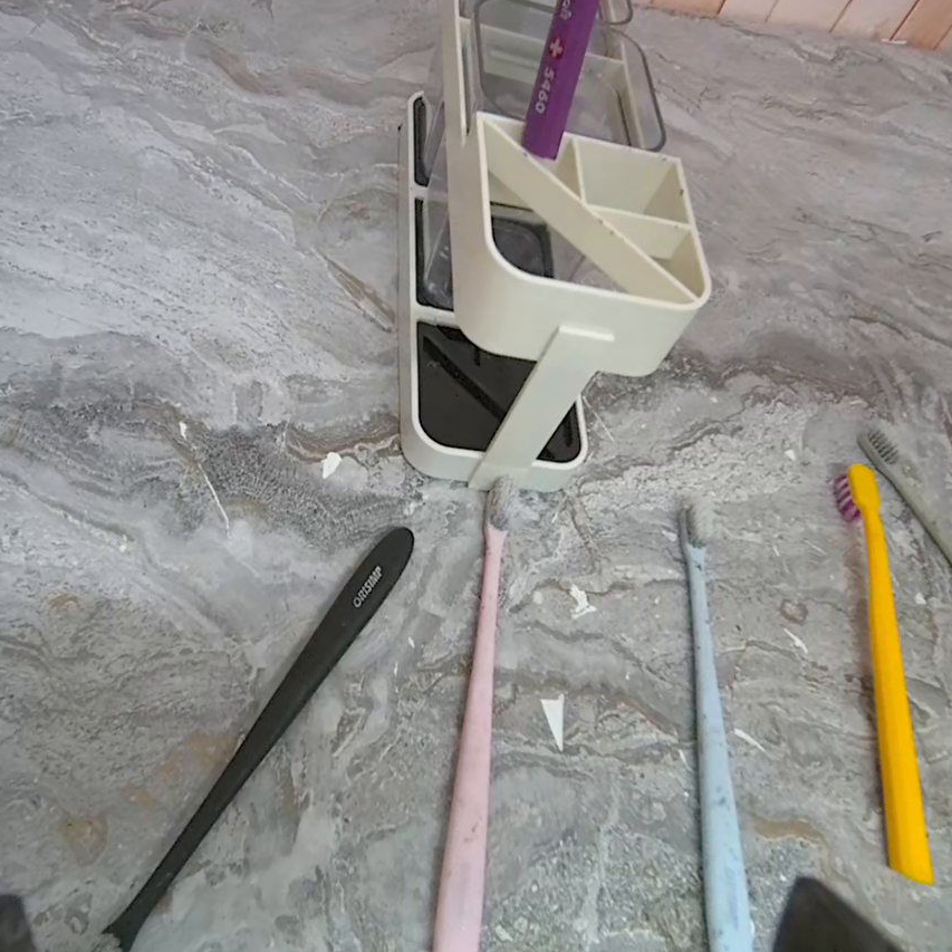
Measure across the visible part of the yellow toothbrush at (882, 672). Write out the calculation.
Actual size ~ 17.2 cm
Edge pixels: (852, 465), (913, 878)
Apparent size = sqrt((913 - 852)**2 + (878 - 465)**2) = 417 px
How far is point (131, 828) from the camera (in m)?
0.240
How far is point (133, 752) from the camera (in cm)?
25.0
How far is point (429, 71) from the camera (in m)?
0.459
